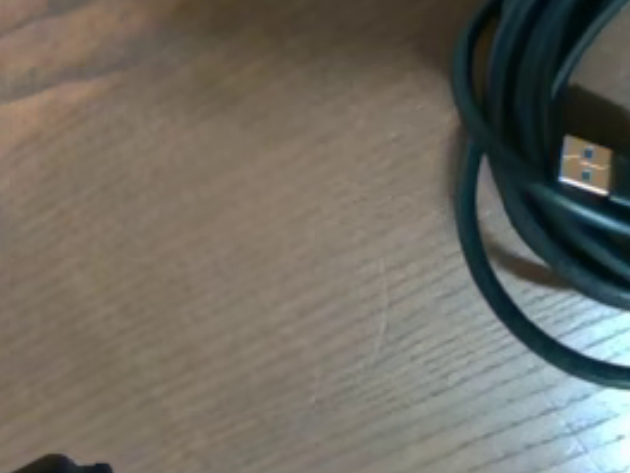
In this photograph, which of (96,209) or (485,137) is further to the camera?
(96,209)

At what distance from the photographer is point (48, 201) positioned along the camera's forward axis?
0.793 feet

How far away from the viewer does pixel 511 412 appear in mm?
215

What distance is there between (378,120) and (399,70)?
15 mm

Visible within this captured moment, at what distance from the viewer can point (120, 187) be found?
23.5cm

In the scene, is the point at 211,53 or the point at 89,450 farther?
the point at 89,450

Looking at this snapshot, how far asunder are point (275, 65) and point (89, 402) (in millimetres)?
116

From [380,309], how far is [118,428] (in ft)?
0.296

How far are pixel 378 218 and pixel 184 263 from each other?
2.29 inches

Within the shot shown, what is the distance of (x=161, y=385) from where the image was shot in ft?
0.798

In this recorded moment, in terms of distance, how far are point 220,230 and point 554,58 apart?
106 millimetres

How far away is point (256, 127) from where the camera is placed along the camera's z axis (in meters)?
0.221

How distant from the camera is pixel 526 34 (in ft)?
0.573

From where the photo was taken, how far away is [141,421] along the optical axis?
247mm

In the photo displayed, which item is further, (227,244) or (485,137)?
(227,244)

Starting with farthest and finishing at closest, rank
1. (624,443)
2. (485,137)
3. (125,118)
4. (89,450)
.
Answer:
(89,450), (125,118), (624,443), (485,137)

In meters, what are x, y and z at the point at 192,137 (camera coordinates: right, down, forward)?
(-0.033, -0.028, 0.226)

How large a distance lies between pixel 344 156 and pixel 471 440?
89mm

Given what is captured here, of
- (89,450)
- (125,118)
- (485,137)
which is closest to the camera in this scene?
(485,137)

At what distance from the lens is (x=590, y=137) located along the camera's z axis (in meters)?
0.195

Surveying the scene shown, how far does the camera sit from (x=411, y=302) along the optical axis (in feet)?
0.712

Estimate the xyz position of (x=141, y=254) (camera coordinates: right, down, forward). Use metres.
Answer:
(-0.048, 0.005, 0.237)

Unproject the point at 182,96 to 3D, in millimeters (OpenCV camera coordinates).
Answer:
(-35, -39, 225)
